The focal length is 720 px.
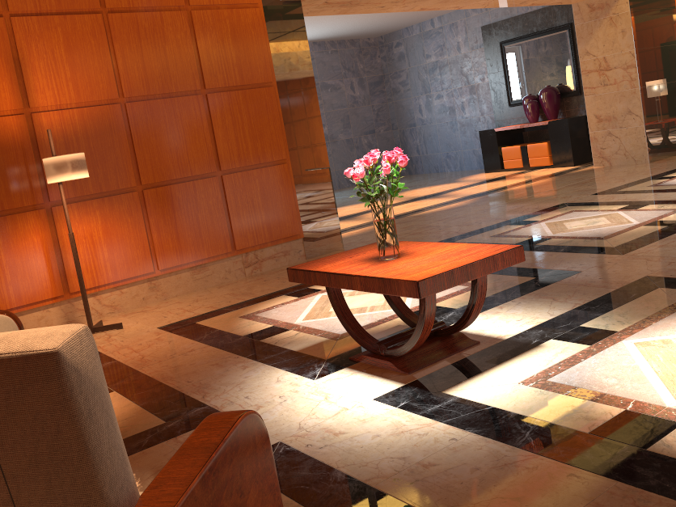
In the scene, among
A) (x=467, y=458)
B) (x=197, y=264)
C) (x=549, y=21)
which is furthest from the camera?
(x=549, y=21)

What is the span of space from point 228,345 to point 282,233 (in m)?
2.76

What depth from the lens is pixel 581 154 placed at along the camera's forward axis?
12.7 m

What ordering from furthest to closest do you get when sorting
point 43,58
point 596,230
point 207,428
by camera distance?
point 596,230 → point 43,58 → point 207,428

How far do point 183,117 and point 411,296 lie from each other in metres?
4.21

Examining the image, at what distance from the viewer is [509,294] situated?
479 centimetres

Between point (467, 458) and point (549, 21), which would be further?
point (549, 21)

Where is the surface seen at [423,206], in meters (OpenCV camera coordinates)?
(1.26, -0.69, 10.55)

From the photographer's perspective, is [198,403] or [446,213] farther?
[446,213]

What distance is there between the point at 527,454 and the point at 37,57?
17.3 feet

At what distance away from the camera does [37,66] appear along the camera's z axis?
6.05 m

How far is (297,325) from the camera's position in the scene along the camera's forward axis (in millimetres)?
4991

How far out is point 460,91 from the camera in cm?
1548

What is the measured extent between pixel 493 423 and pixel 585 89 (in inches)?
396

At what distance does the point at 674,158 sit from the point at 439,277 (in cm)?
928

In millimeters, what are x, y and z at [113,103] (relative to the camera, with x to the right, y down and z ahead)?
(-2008, -1341, 6433)

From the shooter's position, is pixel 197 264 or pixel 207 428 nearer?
pixel 207 428

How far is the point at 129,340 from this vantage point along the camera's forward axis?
5.44 meters

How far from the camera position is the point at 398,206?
11.1 metres

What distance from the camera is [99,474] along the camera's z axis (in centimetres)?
140

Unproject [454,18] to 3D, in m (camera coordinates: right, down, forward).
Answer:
(2.50, -5.08, 15.11)

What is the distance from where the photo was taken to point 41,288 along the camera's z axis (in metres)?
6.16

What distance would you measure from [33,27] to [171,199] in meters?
1.86
